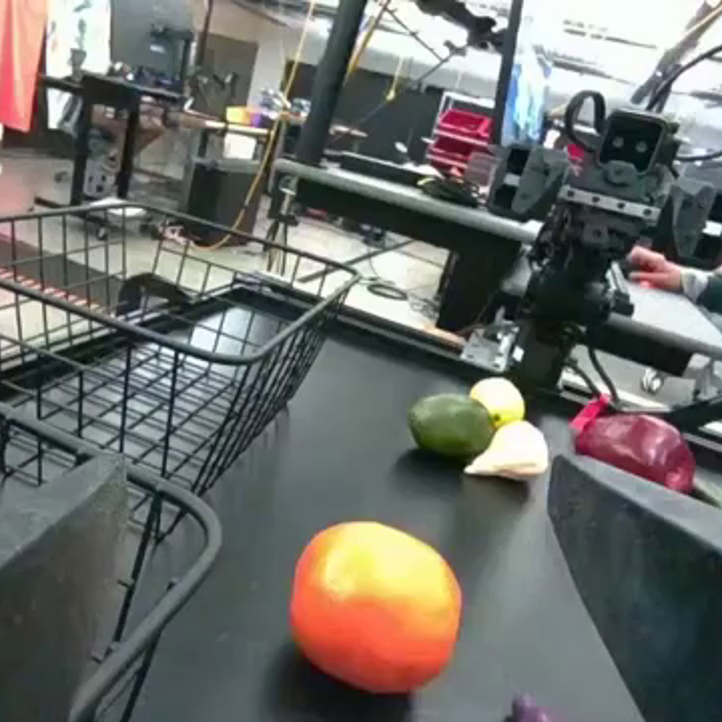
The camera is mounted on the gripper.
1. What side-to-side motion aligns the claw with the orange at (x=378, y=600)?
Right: 2.7 centimeters.
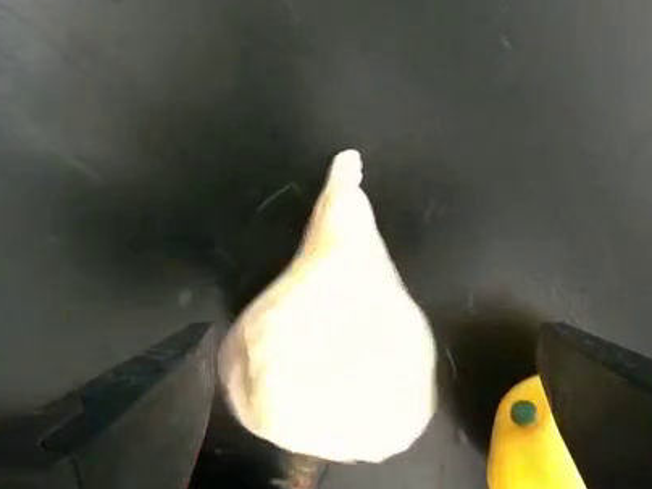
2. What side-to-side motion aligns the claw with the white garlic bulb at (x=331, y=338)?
Left: 1.2 centimeters.
